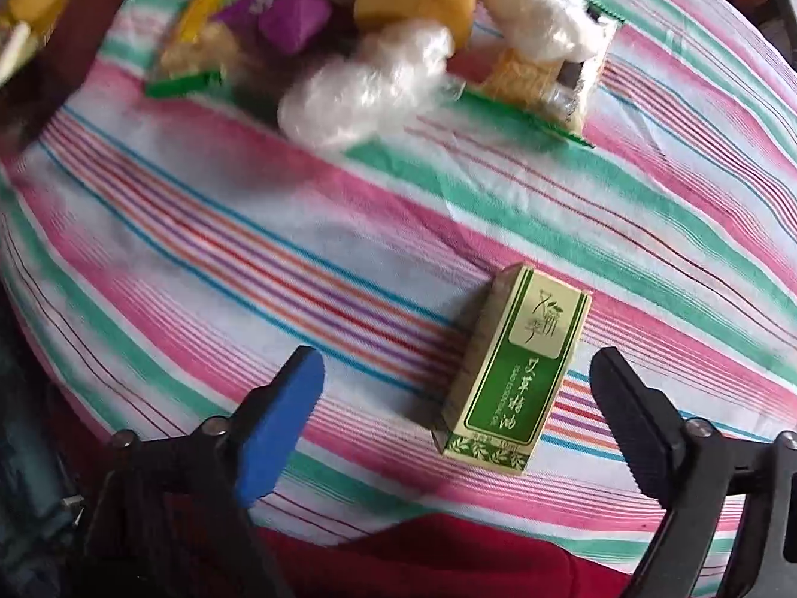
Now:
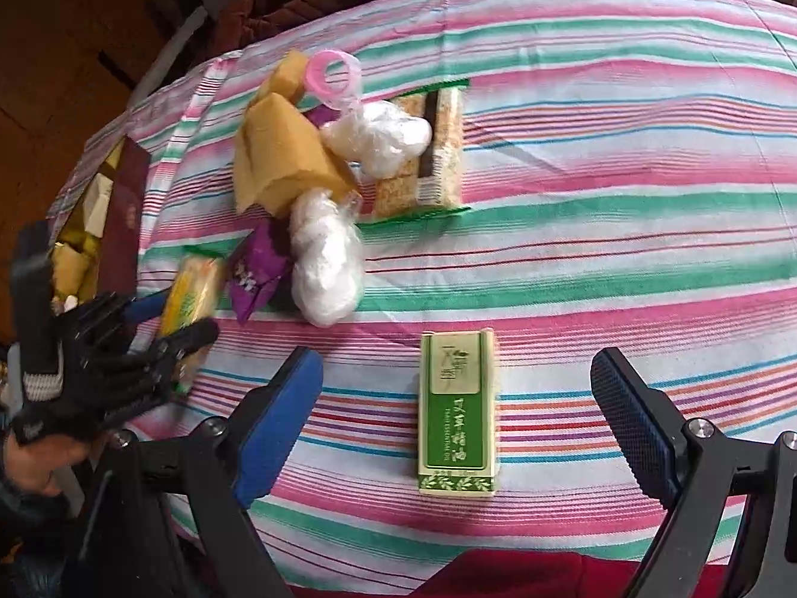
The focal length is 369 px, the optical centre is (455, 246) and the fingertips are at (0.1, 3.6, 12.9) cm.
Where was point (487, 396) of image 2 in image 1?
[562, 367]
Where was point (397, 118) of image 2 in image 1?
[581, 12]
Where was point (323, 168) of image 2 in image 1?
[471, 3]
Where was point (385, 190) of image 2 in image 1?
[512, 69]
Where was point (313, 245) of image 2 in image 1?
[398, 70]
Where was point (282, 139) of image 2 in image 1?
out of view
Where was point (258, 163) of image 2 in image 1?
out of view
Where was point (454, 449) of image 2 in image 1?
[506, 414]
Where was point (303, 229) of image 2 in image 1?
[399, 47]
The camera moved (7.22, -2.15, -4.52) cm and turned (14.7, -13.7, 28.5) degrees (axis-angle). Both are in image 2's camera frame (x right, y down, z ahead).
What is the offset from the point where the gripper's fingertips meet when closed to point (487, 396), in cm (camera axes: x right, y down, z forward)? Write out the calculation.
Same point in image 1: (562, 367)
Lens distortion: small
Without the rotation = (562, 367) rotated by (-14.7, 13.7, -28.5) degrees = (769, 393)
Disparity in x = 769 − 487 = 282 px
Pixels from centre = 769 − 455 = 314 px
Depth = (focal length × move right − pixels from centre × move ahead) / disparity = (369 × 7.22 − 314 × (-4.52)) / 282 = (2664.18 − (-1419.28)) / 282 = 4083.46 / 282 = 14.5 cm
Right of the camera ≈ 1.3 cm
Down from the camera ≈ 6.3 cm
From the fingertips = (right, down, depth) − fingertips = (1.3, 6.3, 14.5) − (0.1, 3.6, 12.9) = (1.2, 2.7, 1.6) cm
Would the fingertips close on that exact spot? no
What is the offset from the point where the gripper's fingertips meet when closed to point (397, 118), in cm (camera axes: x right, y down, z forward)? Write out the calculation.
Same point in image 1: (581, 12)
Lens distortion: large, but it has little effect on this depth
Without the rotation = (581, 12) rotated by (-14.7, 13.7, -28.5) degrees = (558, 66)
Disparity in x = 558 − 397 = 161 px
Pixels from centre = 558 − 455 = 103 px
Depth = (focal length × move right − pixels from centre × move ahead) / disparity = (369 × 7.22 − 103 × (-4.52)) / 161 = (2664.18 − (-465.56)) / 161 = 3129.74 / 161 = 19.4 cm
Right of the camera ≈ -3.2 cm
Down from the camera ≈ -7.1 cm
From the fingertips = (right, down, depth) − fingertips = (-3.2, -7.1, 19.4) − (0.1, 3.6, 12.9) = (-3.3, -10.7, 6.5) cm
Would the fingertips close on that exact spot? no
